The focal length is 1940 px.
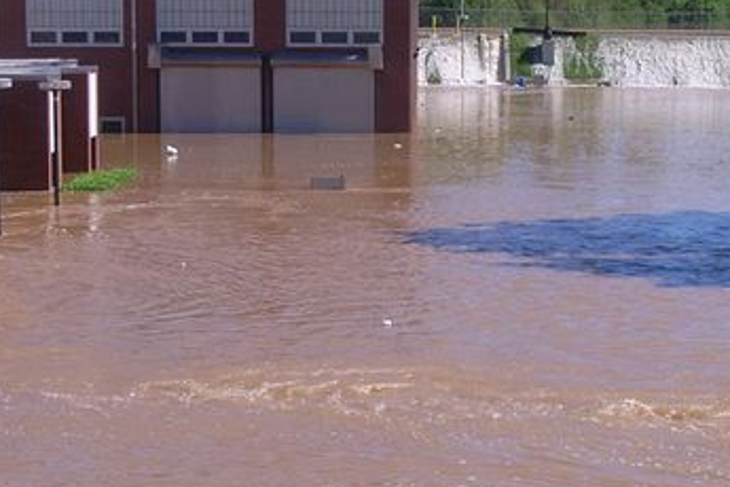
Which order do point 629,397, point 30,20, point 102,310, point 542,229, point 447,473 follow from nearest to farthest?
point 447,473, point 629,397, point 102,310, point 542,229, point 30,20

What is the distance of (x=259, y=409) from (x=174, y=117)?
48.0 m

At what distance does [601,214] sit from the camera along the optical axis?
41.9 metres

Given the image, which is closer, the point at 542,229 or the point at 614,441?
the point at 614,441

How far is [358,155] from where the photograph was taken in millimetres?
58937

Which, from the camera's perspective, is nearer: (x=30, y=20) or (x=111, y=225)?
(x=111, y=225)

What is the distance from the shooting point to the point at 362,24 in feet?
223

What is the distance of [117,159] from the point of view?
57.3 meters

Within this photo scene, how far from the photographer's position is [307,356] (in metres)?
24.4

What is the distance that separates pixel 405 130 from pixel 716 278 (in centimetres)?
3669

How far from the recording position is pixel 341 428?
20.2m

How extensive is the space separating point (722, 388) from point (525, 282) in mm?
8964

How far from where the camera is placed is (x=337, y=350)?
24829 mm

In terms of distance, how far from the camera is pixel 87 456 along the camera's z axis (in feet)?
62.5

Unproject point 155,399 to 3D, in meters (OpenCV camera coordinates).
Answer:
(-2.33, 1.73, 21.72)

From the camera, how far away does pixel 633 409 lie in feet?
69.3

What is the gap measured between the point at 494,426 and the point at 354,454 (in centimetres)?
194

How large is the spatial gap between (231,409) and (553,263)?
13364 millimetres

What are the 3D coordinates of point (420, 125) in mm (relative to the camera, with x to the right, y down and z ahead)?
(2095, -4457, 73841)

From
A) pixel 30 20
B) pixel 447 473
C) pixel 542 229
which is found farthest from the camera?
pixel 30 20

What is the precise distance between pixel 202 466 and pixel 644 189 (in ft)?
101

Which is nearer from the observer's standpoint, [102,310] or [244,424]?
[244,424]

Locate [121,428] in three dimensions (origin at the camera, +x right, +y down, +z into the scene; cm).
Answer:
(-252, 192, 2025)
